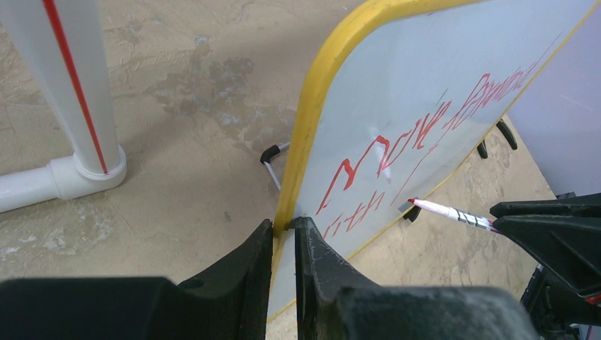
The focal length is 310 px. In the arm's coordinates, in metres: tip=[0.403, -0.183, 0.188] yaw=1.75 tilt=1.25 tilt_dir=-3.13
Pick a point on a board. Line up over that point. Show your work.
Board: at (424, 66)
Going straight down, the gripper lands at: (288, 222)
Gap right in the image ≈ 0.028 m
Gap up in the image ≈ 0.052 m
Image right, in the arm's axes = (cos(yaw), sin(yaw)) = (cos(1.75), sin(1.75)) = (-0.178, 0.984)
Image up, in the arm's axes = (-sin(yaw), cos(yaw)) = (-0.984, -0.178)
Move = gap right * image right + gap up * image up = 0.028 * (-0.178, 0.984) + 0.052 * (-0.984, -0.178) = (-0.056, 0.018) m
New position = tip + move = (0.403, -0.183) + (-0.056, 0.018) = (0.347, -0.165) m
Length of the move = sqrt((-0.056)^2 + 0.018^2) = 0.059 m
Already lined up (within 0.02 m)? 0.059 >= 0.02, so no
